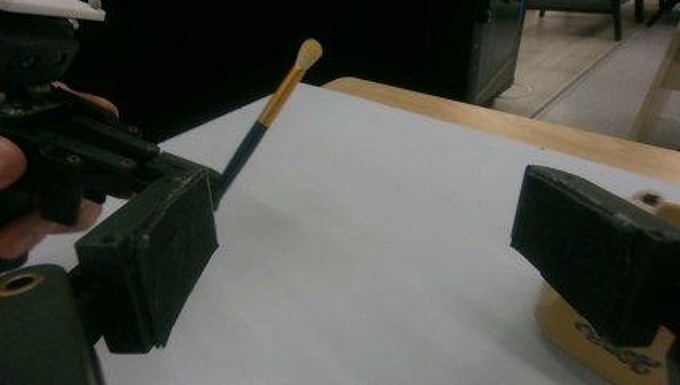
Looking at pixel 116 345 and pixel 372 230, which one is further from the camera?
pixel 372 230

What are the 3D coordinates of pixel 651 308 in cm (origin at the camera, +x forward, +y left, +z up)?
(6.4, -5.8, -2.1)

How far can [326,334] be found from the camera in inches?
8.90

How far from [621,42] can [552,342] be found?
319.2cm

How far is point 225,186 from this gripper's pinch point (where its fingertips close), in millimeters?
112

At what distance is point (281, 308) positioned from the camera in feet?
0.805

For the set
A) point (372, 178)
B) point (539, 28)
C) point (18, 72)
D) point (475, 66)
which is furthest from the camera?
point (539, 28)

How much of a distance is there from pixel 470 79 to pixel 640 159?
3.983ft

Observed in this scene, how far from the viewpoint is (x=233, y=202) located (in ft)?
1.158

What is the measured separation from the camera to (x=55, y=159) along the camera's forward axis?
0.513ft

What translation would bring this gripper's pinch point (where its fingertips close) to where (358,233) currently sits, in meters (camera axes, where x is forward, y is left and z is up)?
(0.184, -0.008, -0.026)

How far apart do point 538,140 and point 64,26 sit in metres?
0.446

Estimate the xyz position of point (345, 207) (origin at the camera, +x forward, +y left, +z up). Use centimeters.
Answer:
(32.5, -0.6, -1.3)

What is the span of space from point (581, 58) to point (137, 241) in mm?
2972

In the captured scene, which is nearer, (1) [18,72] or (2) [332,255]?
(1) [18,72]

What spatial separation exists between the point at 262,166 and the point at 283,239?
0.130 m

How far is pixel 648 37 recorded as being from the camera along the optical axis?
8.158ft

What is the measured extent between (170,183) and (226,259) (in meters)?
0.223

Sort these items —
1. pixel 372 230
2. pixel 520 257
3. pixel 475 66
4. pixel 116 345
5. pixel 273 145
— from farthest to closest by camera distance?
pixel 475 66, pixel 273 145, pixel 372 230, pixel 520 257, pixel 116 345

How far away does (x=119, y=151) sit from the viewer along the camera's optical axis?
19.6 cm

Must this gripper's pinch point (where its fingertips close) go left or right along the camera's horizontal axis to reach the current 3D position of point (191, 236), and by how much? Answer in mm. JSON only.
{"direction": "left", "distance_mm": 44}

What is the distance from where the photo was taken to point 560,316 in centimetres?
18.8

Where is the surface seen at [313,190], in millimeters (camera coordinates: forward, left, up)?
(353, 26, 3)

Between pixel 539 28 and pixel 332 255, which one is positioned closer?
pixel 332 255

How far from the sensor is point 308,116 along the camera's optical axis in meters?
0.492

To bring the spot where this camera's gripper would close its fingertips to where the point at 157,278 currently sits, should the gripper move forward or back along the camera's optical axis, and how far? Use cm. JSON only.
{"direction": "back", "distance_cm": 4.4}

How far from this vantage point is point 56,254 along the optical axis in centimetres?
32.0
